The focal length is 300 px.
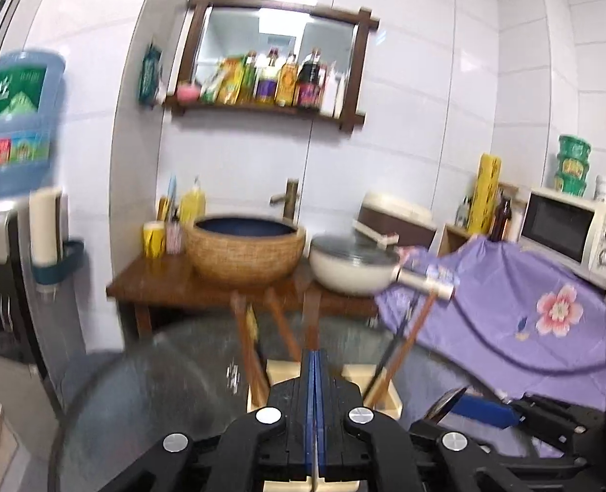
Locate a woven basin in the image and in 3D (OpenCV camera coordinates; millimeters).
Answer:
(245, 250), at (-149, 11, 777)

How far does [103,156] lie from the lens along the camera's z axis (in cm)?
67.9

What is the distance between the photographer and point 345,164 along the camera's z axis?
1186 mm

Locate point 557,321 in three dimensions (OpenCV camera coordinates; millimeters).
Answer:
(728, 192, 608)

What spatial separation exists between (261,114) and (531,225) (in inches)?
43.97

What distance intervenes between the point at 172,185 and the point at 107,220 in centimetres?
39.6

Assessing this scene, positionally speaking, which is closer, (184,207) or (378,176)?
(184,207)

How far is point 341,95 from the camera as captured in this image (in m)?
1.057

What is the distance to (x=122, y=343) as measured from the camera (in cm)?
83.1

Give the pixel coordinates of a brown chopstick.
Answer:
(313, 316)

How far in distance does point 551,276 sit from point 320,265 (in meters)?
0.751

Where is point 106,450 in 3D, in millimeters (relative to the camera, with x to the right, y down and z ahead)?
(-271, 261, 266)

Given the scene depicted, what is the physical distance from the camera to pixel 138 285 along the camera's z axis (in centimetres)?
76.0

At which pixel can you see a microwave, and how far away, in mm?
[570, 229], 702 mm

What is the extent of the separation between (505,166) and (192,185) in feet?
4.517

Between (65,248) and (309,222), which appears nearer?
(65,248)

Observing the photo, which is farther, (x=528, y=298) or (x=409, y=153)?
(x=409, y=153)

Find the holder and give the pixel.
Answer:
(378,402)

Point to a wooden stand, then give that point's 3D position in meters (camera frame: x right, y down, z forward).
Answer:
[159, 283], at (-0.414, 0.099, 0.792)

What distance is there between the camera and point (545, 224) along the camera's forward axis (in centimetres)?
82.0

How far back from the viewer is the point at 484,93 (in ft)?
3.786

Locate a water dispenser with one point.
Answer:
(4, 263)

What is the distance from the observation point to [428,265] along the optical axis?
883 millimetres
